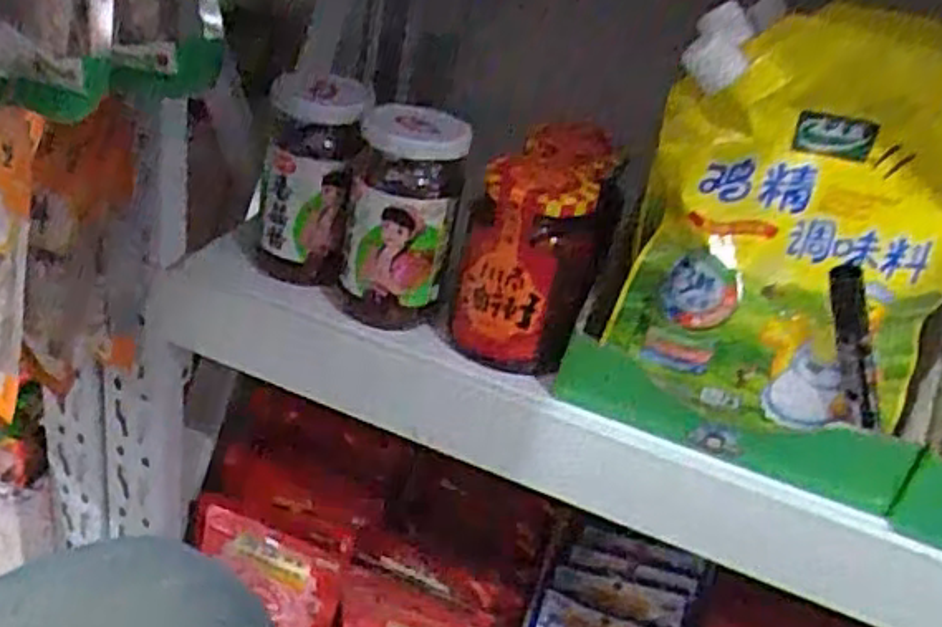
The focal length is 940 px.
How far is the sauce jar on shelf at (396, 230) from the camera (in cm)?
52.1
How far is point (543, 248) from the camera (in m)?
0.478
